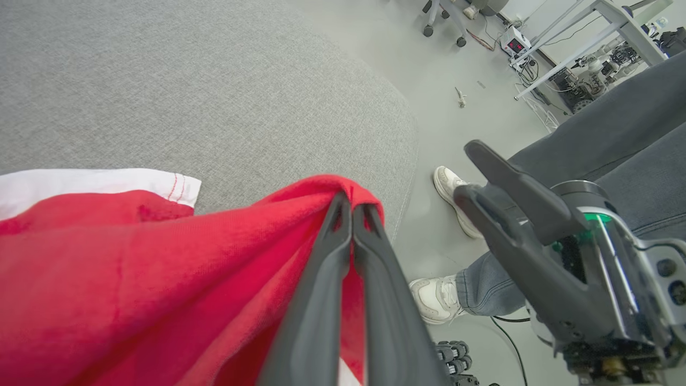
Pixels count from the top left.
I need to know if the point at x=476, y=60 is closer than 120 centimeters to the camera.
nope
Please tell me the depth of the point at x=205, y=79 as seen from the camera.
24 centimeters
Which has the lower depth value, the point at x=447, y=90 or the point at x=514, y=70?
the point at x=447, y=90
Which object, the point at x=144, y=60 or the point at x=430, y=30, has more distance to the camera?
the point at x=430, y=30
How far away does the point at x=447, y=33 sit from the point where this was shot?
169 centimeters
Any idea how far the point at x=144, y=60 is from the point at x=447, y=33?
192 centimeters
